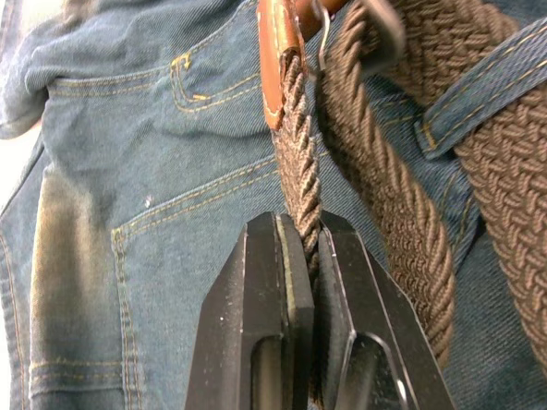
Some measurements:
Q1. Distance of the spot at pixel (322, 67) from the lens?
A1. 3.8 inches

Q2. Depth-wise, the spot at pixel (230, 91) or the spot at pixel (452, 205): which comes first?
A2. the spot at pixel (452, 205)

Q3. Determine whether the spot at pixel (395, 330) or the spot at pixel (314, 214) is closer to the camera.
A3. the spot at pixel (395, 330)

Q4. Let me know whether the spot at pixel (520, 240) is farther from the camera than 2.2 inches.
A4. yep

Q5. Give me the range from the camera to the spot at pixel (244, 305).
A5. 2.4 inches

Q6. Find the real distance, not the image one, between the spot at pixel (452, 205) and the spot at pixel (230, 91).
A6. 4.4 inches

